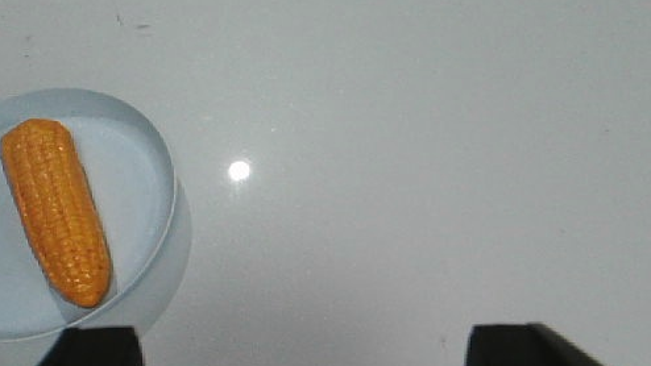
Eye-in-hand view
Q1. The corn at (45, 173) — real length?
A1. 13.0 centimetres end to end.

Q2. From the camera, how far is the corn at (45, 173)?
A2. The corn at (45, 173) sits about 40.6 centimetres away.

